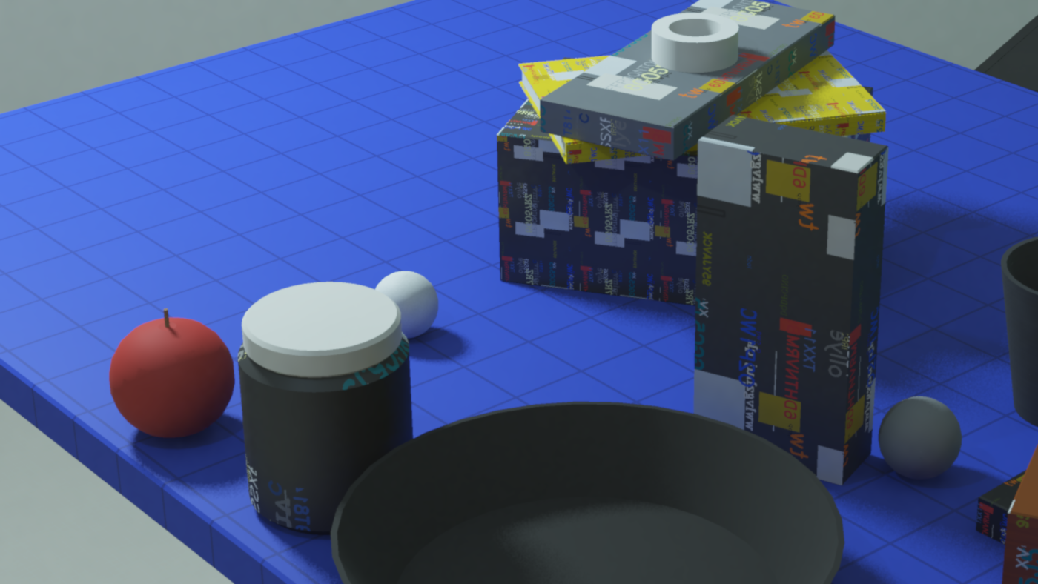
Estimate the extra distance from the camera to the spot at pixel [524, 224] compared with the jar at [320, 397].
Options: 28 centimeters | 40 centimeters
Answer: 28 centimeters
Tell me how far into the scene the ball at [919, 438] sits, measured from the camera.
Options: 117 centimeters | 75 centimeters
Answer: 117 centimeters
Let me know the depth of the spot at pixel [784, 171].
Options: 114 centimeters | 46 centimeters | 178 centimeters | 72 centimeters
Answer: 114 centimeters
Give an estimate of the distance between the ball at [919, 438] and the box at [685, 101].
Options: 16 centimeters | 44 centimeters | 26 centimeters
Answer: 26 centimeters
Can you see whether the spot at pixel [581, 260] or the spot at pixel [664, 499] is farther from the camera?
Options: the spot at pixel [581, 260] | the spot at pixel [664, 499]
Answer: the spot at pixel [581, 260]
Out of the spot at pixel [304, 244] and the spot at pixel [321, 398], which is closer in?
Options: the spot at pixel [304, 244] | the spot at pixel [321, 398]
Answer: the spot at pixel [321, 398]
